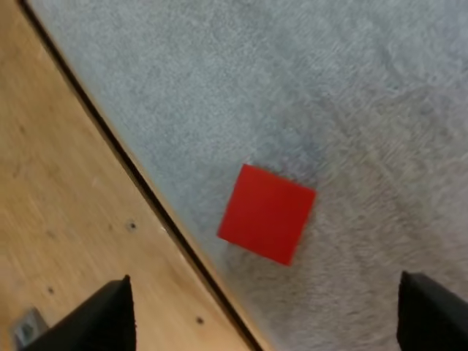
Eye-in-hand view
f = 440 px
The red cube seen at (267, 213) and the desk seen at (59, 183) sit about 5.6 in from each other.
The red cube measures 1.5 in across.
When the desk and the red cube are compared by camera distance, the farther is the desk.
